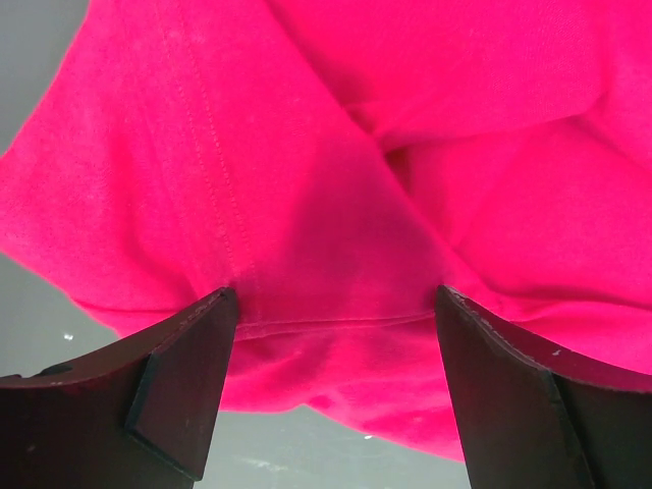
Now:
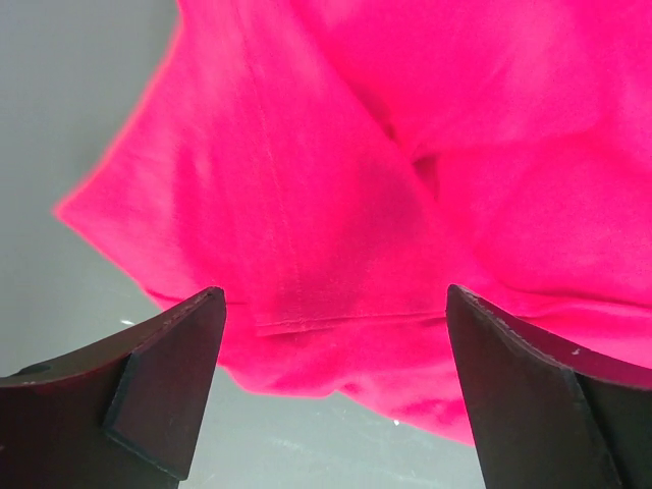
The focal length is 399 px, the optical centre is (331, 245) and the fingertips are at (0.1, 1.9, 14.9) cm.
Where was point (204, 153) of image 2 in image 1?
[138, 137]
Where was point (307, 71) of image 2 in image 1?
[255, 43]
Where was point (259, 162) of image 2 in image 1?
[204, 149]
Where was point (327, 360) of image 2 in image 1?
[292, 369]
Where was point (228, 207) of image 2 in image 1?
[171, 201]
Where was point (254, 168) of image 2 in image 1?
[198, 156]
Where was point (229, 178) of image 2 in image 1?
[170, 168]
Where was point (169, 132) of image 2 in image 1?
[94, 111]
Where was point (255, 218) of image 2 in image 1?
[202, 213]
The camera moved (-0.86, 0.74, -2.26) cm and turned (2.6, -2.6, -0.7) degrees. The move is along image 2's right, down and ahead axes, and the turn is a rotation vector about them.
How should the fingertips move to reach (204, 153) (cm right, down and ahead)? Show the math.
In image 1: (138, 137)
Lens distortion: small
Without the rotation = (138, 137) rotated by (-2.6, 2.6, 0.7) degrees = (163, 156)
Parallax in x = 163 - 204 = -41 px
Pixels from centre = 163 - 331 = -168 px
Depth = (focal length * move right - pixels from centre * move ahead) / parallax = (399 * (-0.86) - (-168) * (-2.26)) / (-41) = (-343.14 - 379.68) / (-41) = -722.82 / (-41) = 17.6 cm
Right of the camera = (x - centre x) * depth / focal length = (204 - 331) * 17.6 / 399 = -5.6 cm
Down from the camera = (y - centre y) * depth / focal length = (153 - 245) * 17.6 / 399 = -4.1 cm
Offset = (right, down, depth) - fingertips = (-5.6, -4.1, 17.6) - (0.1, 1.9, 14.9) = (-5.7, -6.0, 2.7) cm
Between the fingers? no
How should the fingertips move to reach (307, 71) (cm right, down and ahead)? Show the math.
In image 1: (255, 43)
Lens distortion: small
Without the rotation = (255, 43) rotated by (-2.6, 2.6, 0.7) degrees = (277, 66)
Parallax in x = 277 - 307 = -30 px
Pixels from centre = 277 - 331 = -54 px
Depth = (focal length * move right - pixels from centre * move ahead) / parallax = (399 * (-0.86) - (-54) * (-2.26)) / (-30) = (-343.14 - 122.04) / (-30) = -465.18 / (-30) = 15.5 cm
Right of the camera = (x - centre x) * depth / focal length = (307 - 331) * 15.5 / 399 = -0.9 cm
Down from the camera = (y - centre y) * depth / focal length = (71 - 245) * 15.5 / 399 = -6.8 cm
Offset = (right, down, depth) - fingertips = (-0.9, -6.8, 15.5) - (0.1, 1.9, 14.9) = (-1.0, -8.7, 0.6) cm
Between the fingers? no
